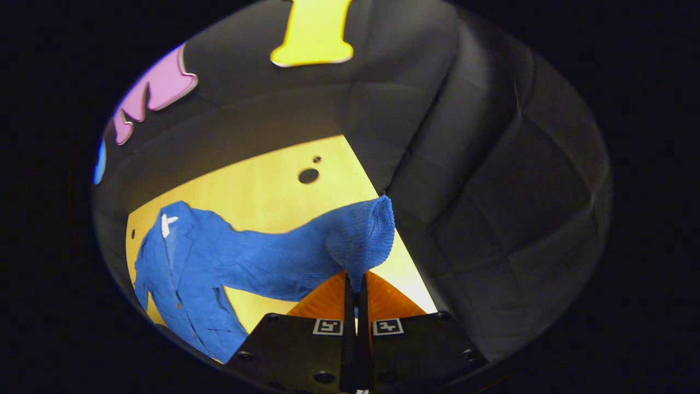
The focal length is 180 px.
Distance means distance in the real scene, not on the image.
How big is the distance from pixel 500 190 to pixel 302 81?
0.630 m

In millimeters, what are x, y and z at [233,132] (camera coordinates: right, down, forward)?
(-291, -193, 333)

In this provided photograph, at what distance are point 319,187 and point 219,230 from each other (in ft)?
0.869

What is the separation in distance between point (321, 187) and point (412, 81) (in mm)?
403

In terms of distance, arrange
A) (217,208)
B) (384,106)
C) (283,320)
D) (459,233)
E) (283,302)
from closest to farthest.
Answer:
(283,320)
(283,302)
(217,208)
(384,106)
(459,233)

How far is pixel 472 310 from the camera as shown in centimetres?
54.2

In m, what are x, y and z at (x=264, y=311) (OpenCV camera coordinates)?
(-0.153, 0.221, 0.226)

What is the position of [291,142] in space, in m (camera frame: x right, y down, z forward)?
(-0.170, -0.191, 0.453)

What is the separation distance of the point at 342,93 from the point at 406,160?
17.17 inches

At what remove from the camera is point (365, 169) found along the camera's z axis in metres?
0.690

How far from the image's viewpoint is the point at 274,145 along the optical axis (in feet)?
1.449

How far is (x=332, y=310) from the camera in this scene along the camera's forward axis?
79 mm

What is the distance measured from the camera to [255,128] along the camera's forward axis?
35.4cm

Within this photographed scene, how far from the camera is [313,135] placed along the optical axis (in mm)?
458

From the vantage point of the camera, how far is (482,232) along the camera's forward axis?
0.507 metres

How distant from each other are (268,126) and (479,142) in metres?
0.595

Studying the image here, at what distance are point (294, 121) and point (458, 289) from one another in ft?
3.312

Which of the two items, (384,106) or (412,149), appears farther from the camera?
(412,149)

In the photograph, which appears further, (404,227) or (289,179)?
(404,227)

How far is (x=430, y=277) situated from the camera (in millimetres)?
805

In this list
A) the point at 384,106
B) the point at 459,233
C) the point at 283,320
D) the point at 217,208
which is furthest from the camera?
the point at 459,233

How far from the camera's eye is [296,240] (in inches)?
10.67

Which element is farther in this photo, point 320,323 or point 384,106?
point 384,106
